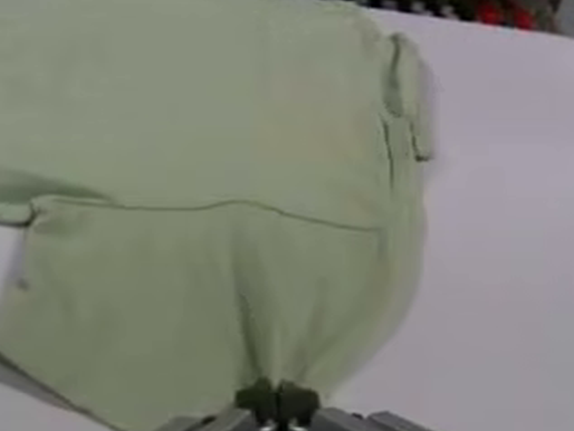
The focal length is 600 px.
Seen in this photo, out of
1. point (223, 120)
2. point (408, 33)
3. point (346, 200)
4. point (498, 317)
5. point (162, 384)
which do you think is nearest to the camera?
point (162, 384)

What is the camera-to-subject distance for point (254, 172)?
0.355 meters

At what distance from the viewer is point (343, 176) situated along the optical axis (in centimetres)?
36.8

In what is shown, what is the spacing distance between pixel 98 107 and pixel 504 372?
0.291 m

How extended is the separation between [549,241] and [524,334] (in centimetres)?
9.0

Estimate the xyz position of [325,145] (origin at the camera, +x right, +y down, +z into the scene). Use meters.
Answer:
(0.024, -0.044, 0.393)

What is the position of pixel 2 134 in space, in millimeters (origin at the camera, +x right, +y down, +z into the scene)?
(-169, -48, 353)

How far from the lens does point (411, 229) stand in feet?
1.130

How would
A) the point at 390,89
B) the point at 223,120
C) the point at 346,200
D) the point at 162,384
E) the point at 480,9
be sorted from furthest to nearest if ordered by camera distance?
the point at 480,9, the point at 390,89, the point at 223,120, the point at 346,200, the point at 162,384

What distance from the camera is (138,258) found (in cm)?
27.7

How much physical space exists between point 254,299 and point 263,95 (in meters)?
0.215

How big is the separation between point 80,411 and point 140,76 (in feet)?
0.876

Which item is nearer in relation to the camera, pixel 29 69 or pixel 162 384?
pixel 162 384

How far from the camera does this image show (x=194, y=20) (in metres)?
0.538

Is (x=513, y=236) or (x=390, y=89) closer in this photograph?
(x=513, y=236)

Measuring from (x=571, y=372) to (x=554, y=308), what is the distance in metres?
0.043

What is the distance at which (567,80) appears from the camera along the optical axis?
0.585 m

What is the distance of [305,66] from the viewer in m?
0.493

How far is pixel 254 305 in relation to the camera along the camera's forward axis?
0.262 metres

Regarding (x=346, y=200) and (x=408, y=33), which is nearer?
(x=346, y=200)

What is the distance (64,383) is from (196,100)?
0.775 ft

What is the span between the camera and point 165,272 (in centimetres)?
27.1

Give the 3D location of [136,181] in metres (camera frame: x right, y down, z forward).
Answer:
(-0.083, -0.018, 0.330)
